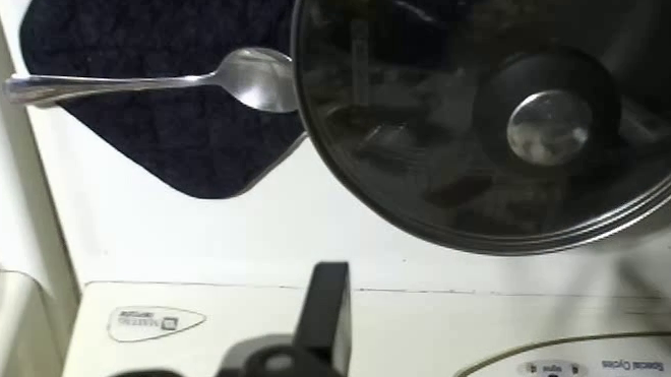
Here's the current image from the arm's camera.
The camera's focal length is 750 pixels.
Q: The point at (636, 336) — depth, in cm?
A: 49 cm
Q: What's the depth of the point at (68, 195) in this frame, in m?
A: 0.50 m
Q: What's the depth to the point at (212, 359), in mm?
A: 503 mm
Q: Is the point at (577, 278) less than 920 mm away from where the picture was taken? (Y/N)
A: Y
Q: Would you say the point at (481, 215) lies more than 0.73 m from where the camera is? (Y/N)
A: N
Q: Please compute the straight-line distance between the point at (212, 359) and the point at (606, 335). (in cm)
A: 27 cm
